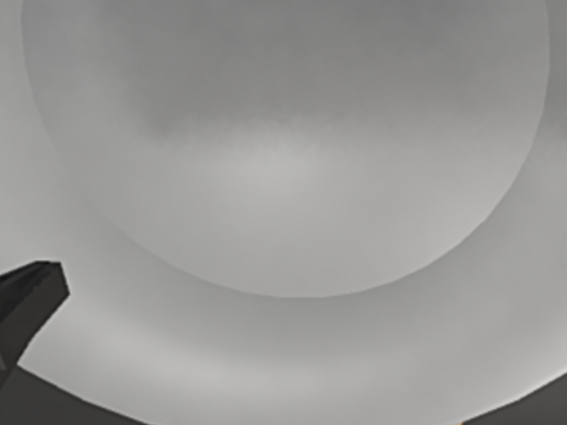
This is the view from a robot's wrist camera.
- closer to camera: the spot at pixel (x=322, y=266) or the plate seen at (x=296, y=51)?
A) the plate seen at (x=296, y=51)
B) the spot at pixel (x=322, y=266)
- A
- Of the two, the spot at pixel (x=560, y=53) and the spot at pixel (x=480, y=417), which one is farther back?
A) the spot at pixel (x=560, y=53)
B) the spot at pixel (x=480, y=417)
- B
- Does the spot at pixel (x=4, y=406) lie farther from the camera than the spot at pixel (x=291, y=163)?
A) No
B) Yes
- B
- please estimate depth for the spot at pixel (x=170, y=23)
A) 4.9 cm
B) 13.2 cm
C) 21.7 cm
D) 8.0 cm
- B
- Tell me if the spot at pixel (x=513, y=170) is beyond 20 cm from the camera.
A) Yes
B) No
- B
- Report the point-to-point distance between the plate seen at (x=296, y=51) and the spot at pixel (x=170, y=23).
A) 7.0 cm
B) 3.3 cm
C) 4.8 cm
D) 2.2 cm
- B
